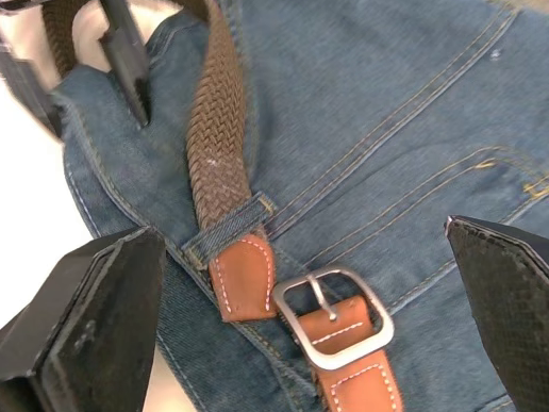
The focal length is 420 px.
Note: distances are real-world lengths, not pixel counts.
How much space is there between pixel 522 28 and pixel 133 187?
263mm

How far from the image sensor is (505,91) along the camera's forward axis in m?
0.251

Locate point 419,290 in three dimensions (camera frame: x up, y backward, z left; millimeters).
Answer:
(-41, -203, -70)

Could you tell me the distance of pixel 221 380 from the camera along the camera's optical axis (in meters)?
0.188

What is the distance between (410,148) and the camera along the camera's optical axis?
0.235 m

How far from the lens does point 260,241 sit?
0.200m

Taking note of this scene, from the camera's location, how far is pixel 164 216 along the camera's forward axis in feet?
0.674

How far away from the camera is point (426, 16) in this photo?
0.269 metres

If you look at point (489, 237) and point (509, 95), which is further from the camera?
point (509, 95)

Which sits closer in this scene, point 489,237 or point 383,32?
point 489,237

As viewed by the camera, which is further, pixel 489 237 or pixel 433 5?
pixel 433 5

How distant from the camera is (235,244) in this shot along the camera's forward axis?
198 mm

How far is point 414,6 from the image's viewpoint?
0.272 metres

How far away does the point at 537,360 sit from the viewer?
70 millimetres

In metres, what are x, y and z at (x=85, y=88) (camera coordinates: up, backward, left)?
(0.065, -0.228, 0.105)

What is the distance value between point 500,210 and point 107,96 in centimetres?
22.3

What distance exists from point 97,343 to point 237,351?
0.450 feet

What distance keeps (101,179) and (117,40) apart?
7.3cm

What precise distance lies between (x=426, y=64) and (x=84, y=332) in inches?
9.99

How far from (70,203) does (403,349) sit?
18.6cm

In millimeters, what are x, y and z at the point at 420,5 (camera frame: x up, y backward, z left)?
(132, -272, -96)
